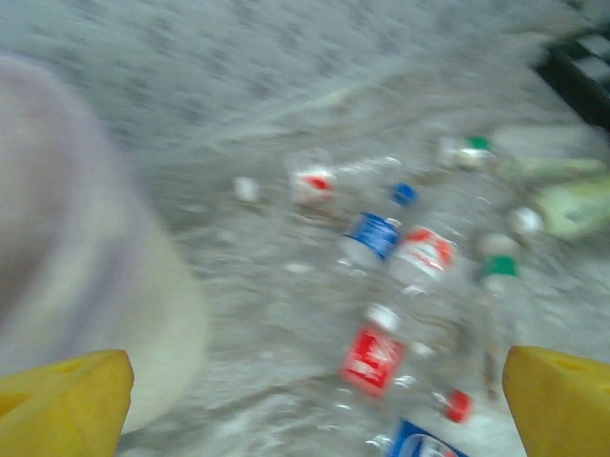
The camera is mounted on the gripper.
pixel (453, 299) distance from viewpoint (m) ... 0.46
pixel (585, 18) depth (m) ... 0.71
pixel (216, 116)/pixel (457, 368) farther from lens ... pixel (216, 116)
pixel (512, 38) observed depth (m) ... 0.67
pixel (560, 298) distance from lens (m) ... 0.45
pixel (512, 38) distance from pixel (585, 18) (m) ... 0.18
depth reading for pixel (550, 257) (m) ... 0.48
